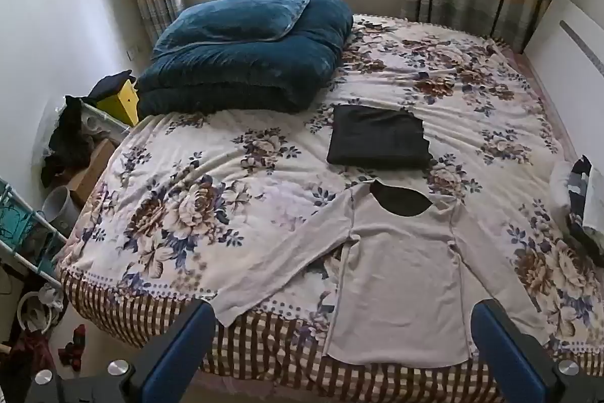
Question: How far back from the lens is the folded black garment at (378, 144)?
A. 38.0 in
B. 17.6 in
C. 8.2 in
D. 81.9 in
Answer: A. 38.0 in

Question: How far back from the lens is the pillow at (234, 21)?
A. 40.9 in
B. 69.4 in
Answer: A. 40.9 in

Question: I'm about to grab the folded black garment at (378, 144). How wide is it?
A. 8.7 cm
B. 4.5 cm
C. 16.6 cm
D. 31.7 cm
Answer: D. 31.7 cm

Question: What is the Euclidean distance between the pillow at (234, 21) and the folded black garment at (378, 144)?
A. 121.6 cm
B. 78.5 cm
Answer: B. 78.5 cm

